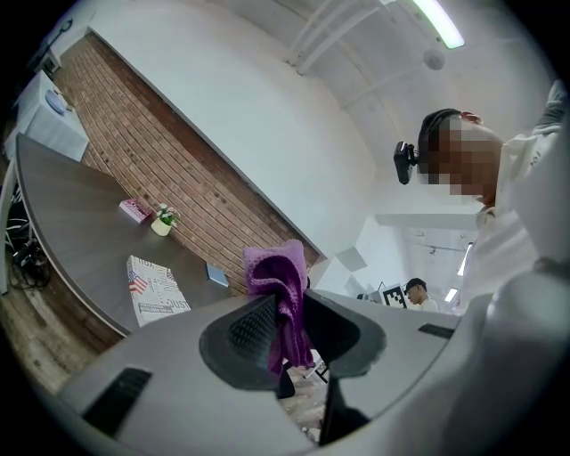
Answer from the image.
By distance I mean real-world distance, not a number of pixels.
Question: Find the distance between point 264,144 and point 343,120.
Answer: approx 47.2 inches

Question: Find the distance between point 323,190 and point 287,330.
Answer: approx 48.9 inches

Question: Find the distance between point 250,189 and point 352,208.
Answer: approx 43.6 inches

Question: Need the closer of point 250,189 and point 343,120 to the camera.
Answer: Point 250,189, I think.

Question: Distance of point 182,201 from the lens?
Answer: Depth: 31.6 inches.

